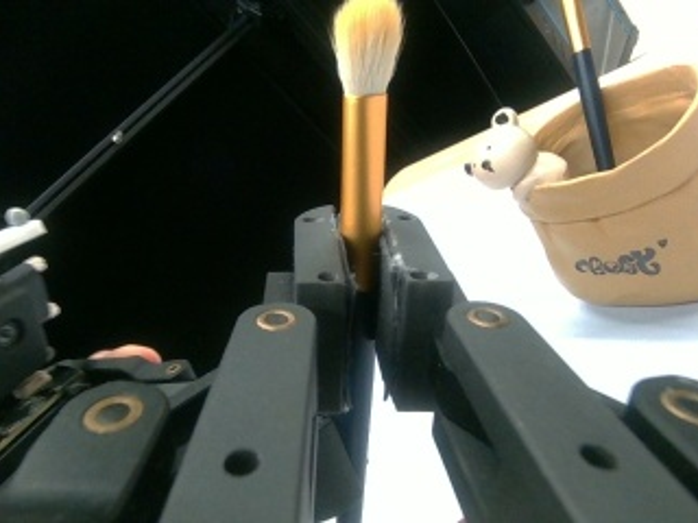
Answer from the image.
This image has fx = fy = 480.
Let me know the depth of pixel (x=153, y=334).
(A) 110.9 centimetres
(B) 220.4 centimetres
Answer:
A
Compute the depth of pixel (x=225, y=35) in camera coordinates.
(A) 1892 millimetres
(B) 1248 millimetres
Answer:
B
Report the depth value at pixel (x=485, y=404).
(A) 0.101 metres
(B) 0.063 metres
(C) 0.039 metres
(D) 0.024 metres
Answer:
B
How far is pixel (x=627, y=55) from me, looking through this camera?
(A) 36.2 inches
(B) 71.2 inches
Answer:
B
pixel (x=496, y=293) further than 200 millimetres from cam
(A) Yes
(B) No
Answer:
A
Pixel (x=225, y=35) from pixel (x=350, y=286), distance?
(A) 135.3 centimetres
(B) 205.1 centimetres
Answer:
A
